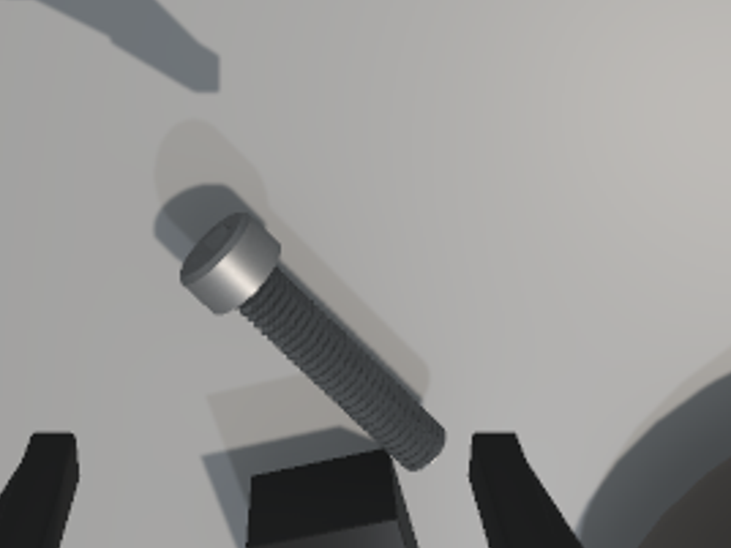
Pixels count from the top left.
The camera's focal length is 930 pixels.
Comparing the spot at pixel [571, 445] with the bolt at pixel [306, 336], the object at greater depth is the spot at pixel [571, 445].
The distance from the camera to the spot at pixel [36, 303] comes out to 25.3 centimetres.
The spot at pixel [96, 34] sits 21.9 centimetres from the camera.
The spot at pixel [445, 140] lies at roughly 23.8 centimetres from the camera.
From the viewpoint of this photo, the spot at pixel [235, 178] is 23.9 centimetres away.
The distance from the camera to the spot at pixel [713, 107] is 23.8 centimetres.
Measured from the camera, the spot at pixel [675, 252] is 25.7 centimetres away.
